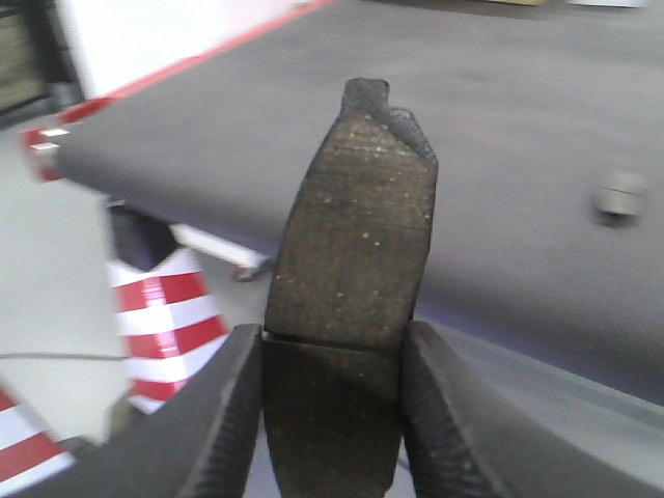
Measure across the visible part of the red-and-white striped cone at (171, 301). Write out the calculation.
Physical size ~ 16.8 cm
Opposite edges: (118, 310), (210, 296)
Apparent size = sqrt((210 - 118)**2 + (310 - 296)**2) = 93 px
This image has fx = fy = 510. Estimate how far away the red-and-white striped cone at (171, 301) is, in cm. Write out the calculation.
Depth = focal length * physical size / apparent size = 510 * 16.8 / 93 = 92.1 cm
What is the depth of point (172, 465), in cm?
6.6
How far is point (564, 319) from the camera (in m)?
0.455
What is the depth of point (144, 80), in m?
0.880
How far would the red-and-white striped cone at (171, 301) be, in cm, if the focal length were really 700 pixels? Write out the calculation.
Depth = focal length * physical size / apparent size = 700 * 16.8 / 93 = 126.5 cm
